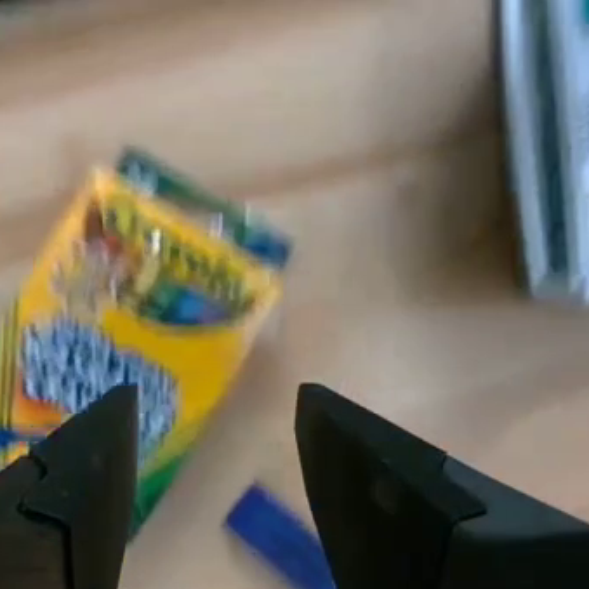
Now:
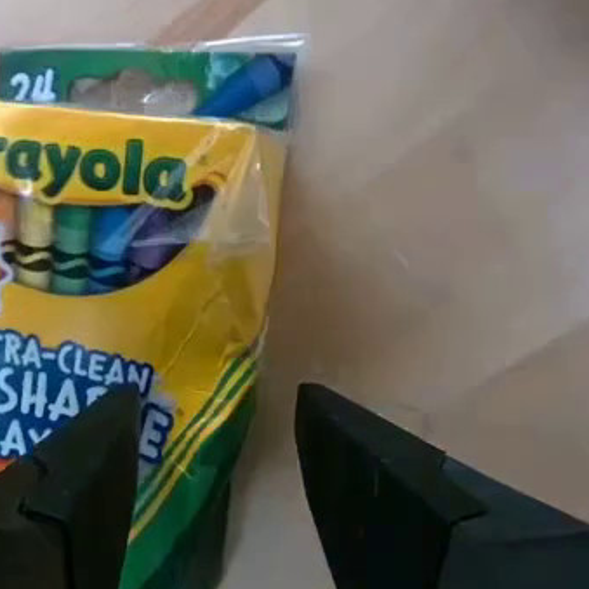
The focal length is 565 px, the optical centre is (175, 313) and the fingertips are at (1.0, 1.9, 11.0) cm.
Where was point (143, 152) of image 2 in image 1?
[221, 266]
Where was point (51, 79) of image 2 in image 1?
[154, 178]
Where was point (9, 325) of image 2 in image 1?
[98, 324]
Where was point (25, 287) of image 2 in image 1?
[121, 306]
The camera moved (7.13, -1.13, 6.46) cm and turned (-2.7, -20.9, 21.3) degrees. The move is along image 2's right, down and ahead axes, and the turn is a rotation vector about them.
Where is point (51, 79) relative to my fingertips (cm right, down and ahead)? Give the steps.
Match in image 1: (154, 178)
Lens distortion: small
Corrected for the turn = (154, 178) rotated by (2.7, 20.9, -21.3) degrees = (306, 123)
Disparity in x = 306 - 51 = 255 px
Pixels from centre = 306 - 175 = 131 px
Depth = (focal length * move right - pixels from centre * move ahead) / disparity = (565 * 7.13 - 131 * 6.46) / 255 = (4028.45 - 846.26) / 255 = 3182.19 / 255 = 12.5 cm
Right of the camera = (x - centre x) * depth / focal length = (51 - 175) * 12.5 / 565 = -2.7 cm
Down from the camera = (y - centre y) * depth / focal length = (79 - 313) * 12.5 / 565 = -5.2 cm
Offset = (right, down, depth) - fingertips = (-2.7, -5.2, 12.5) - (1.0, 1.9, 11.0) = (-3.7, -7.1, 1.5) cm
Would the fingertips close on that exact spot? no
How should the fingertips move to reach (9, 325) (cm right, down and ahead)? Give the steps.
Match in image 1: (98, 324)
Lens distortion: small
Corrected for the turn = (98, 324) rotated by (2.7, 20.9, -21.3) degrees = (307, 287)
Disparity in x = 307 - 9 = 298 px
Pixels from centre = 307 - 175 = 132 px
Depth = (focal length * move right - pixels from centre * move ahead) / disparity = (565 * 7.13 - 132 * 6.46) / 298 = (4028.45 - 852.72) / 298 = 3175.73 / 298 = 10.7 cm
Right of the camera = (x - centre x) * depth / focal length = (9 - 175) * 10.7 / 565 = -3.1 cm
Down from the camera = (y - centre y) * depth / focal length = (325 - 313) * 10.7 / 565 = 0.2 cm
Offset = (right, down, depth) - fingertips = (-3.1, 0.2, 10.7) - (1.0, 1.9, 11.0) = (-4.1, -1.7, -0.3) cm
Would the fingertips close on that exact spot? maybe
